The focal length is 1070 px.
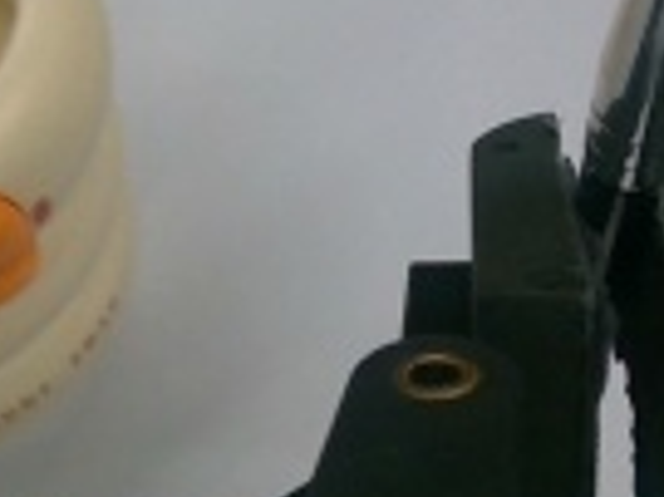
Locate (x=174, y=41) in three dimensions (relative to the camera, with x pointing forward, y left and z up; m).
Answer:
(0.310, 0.044, 0.059)

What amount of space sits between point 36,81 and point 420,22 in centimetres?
16.4

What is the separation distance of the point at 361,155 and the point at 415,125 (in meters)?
0.019

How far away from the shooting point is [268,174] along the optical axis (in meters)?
0.293

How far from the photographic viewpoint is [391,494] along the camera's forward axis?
0.208 ft

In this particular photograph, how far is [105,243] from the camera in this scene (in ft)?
0.781

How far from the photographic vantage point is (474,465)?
0.065 metres

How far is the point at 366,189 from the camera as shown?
29.3 cm

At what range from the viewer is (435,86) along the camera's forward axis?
311 millimetres

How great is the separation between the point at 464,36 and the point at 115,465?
15.7 centimetres

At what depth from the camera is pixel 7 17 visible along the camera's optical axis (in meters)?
0.228

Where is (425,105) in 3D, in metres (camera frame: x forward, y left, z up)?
(0.307, -0.028, 0.041)

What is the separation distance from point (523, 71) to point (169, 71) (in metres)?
0.103

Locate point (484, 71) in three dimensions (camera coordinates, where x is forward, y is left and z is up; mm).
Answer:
(315, -46, 53)

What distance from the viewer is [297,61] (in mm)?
311

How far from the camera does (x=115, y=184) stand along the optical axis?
227 mm
